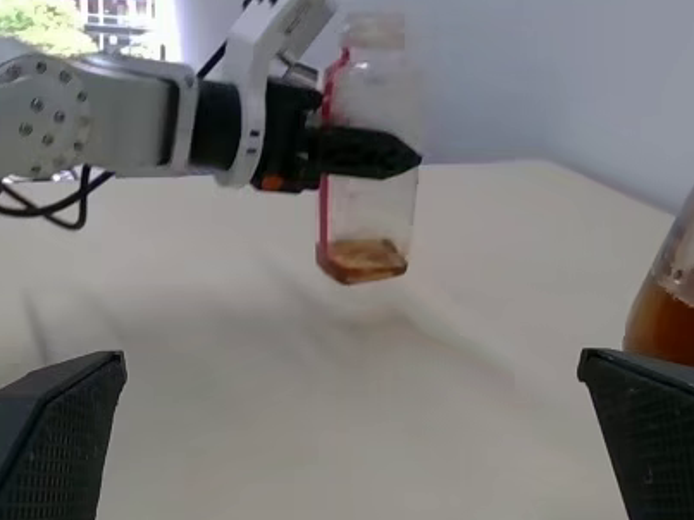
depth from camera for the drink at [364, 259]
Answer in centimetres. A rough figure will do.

45 centimetres

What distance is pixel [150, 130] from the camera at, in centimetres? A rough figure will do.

35 centimetres

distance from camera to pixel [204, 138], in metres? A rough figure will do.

0.36 metres

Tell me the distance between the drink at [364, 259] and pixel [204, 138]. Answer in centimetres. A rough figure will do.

14 centimetres

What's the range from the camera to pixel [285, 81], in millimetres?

388 millimetres

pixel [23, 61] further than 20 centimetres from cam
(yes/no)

yes

